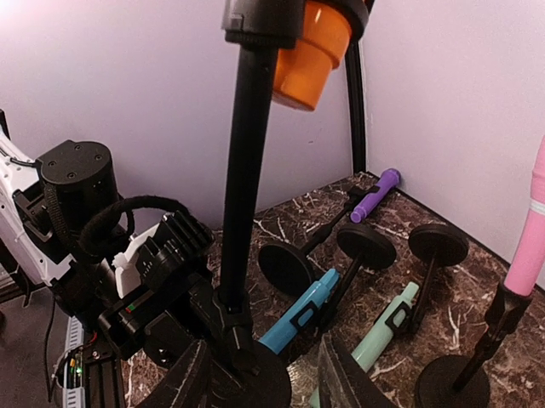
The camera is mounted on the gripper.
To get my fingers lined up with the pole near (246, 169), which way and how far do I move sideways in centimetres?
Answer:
Left by 0.7 cm
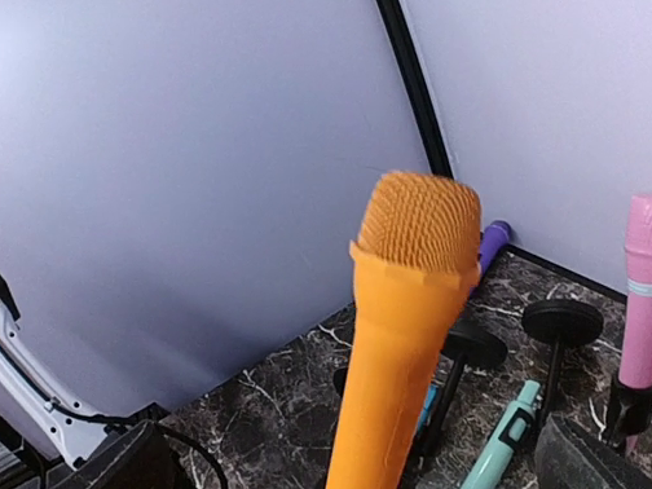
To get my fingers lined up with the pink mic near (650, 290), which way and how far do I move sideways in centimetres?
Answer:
Right by 20.8 cm
